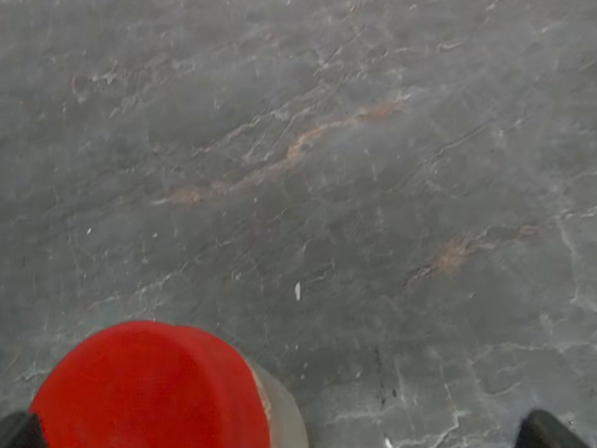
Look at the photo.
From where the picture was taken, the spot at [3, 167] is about 14 inches away.
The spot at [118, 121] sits 14 inches from the camera.
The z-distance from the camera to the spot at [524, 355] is 10 inches.
